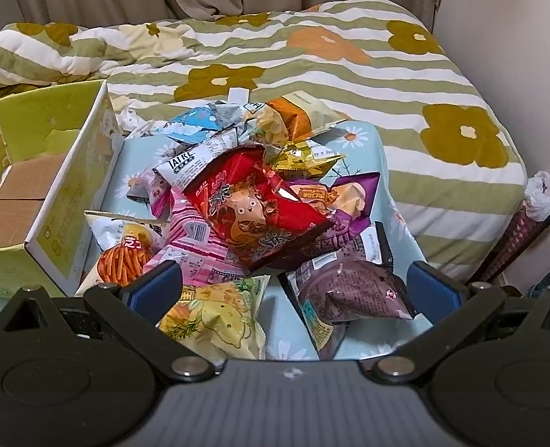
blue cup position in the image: Can't see any blue cup.
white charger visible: No.
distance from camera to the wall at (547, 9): 25.6 in.
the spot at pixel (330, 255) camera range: 13.0 in.
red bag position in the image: (255, 207)
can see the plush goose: No.
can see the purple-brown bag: Yes.
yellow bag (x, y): (217, 311)
